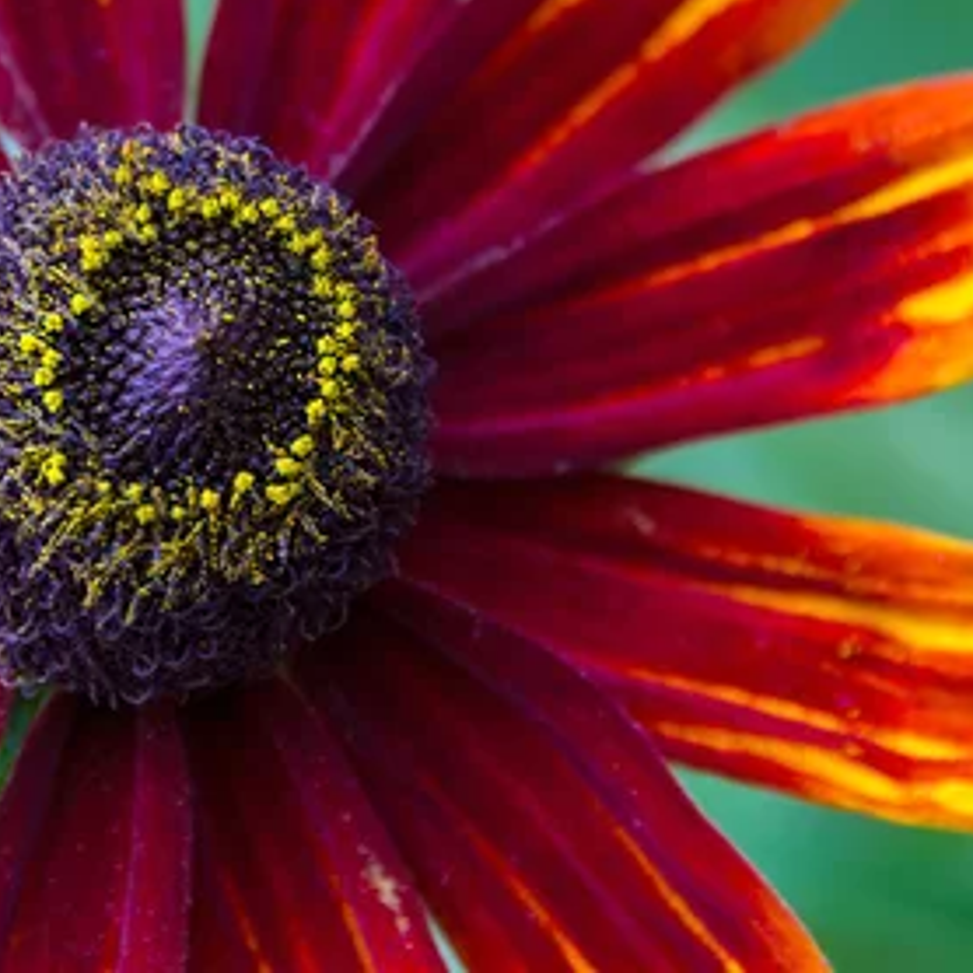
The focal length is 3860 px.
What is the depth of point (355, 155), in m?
0.136
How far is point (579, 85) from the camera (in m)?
0.135
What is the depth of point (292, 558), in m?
0.126
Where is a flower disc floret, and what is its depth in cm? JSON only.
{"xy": [148, 414], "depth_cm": 12.4}
